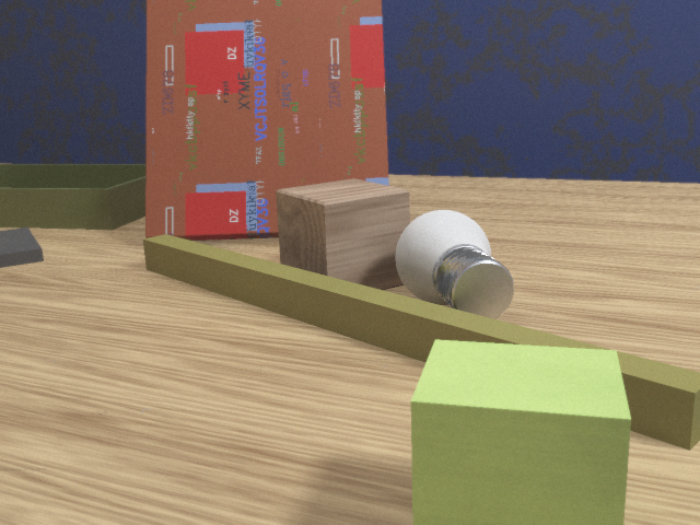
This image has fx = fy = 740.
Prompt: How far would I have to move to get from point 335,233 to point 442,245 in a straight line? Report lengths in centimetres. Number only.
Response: 5

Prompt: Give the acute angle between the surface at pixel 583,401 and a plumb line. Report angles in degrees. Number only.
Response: 90

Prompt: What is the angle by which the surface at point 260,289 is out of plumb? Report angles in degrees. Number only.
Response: 0

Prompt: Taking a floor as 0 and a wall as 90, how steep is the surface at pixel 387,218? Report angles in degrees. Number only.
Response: 90

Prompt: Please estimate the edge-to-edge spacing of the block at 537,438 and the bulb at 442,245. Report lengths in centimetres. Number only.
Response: 9

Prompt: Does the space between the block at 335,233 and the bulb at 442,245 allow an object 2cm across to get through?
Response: no

